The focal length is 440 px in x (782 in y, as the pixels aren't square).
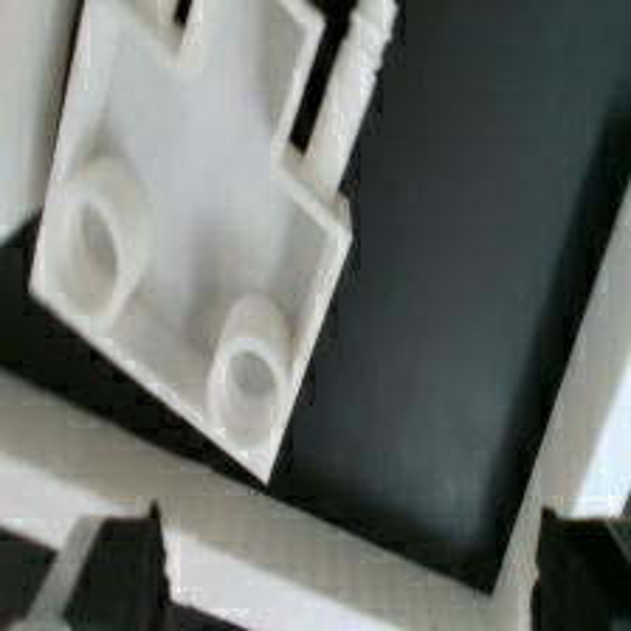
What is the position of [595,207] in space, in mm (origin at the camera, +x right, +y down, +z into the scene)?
(118, -25, 191)

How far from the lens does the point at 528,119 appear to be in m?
0.18

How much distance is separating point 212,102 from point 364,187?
65 mm

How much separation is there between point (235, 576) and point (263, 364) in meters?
0.05

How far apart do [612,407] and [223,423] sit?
6.14 inches

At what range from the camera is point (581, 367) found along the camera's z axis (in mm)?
197

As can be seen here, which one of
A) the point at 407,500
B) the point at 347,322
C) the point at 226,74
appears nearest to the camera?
the point at 226,74

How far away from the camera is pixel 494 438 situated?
21.5 cm

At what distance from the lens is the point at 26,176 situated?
0.17m

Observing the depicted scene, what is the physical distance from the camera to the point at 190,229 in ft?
0.62

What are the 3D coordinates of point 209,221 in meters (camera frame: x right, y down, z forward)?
(-0.047, -0.021, 0.189)

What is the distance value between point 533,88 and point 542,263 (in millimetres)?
43

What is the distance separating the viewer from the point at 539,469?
21.3cm

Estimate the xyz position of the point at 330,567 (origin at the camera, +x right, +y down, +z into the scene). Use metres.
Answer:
(0.005, 0.068, 0.209)

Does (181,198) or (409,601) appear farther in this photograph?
(409,601)

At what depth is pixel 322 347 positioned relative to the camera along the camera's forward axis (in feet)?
0.67

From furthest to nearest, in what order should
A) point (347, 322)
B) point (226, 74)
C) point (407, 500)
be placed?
1. point (407, 500)
2. point (347, 322)
3. point (226, 74)

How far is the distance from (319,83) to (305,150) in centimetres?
1.6

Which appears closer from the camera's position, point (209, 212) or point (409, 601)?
point (209, 212)

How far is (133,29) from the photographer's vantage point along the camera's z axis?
0.15 meters

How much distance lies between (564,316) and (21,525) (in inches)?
9.50

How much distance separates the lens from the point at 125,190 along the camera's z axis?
6.86 inches
